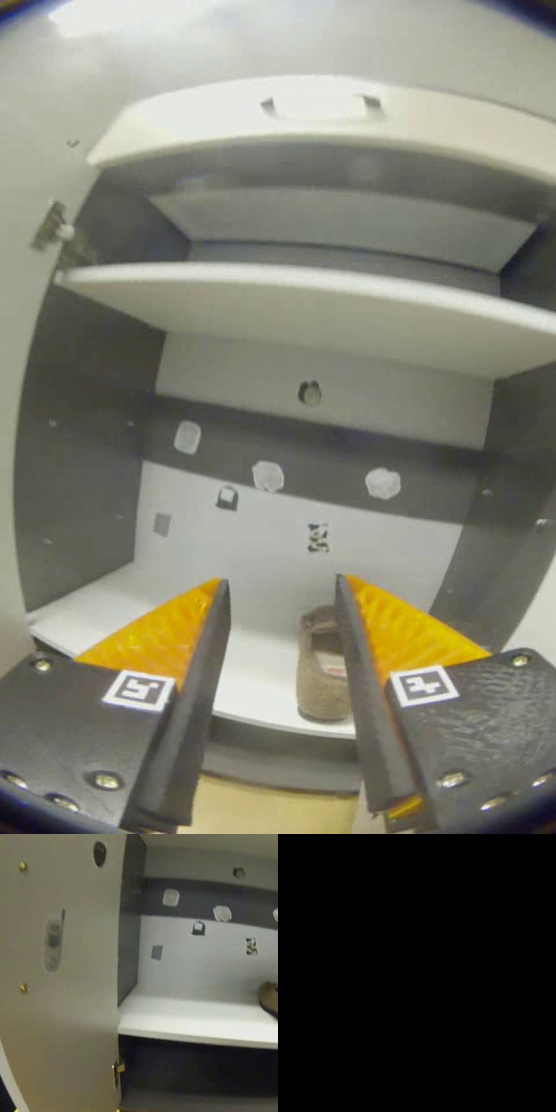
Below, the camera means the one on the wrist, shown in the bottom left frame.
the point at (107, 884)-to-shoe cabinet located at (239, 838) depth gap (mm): 97
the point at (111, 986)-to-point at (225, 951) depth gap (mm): 202
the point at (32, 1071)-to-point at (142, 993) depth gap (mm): 407
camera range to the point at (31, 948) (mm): 164
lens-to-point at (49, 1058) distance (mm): 187
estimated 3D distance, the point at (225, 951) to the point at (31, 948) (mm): 480
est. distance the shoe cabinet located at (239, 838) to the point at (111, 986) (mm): 417
